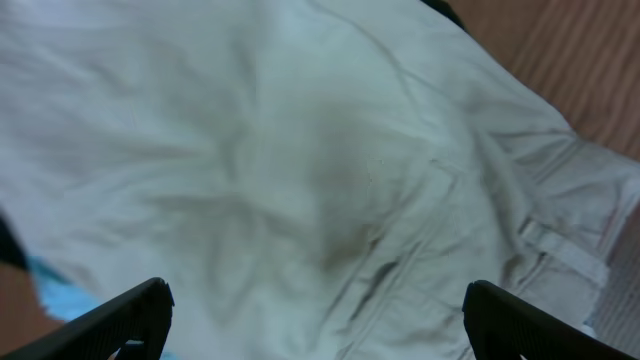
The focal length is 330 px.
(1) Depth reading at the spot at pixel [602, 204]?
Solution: 20.0 cm
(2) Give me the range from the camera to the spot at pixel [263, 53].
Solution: 22.5 cm
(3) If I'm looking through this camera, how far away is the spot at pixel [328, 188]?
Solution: 22.3 cm
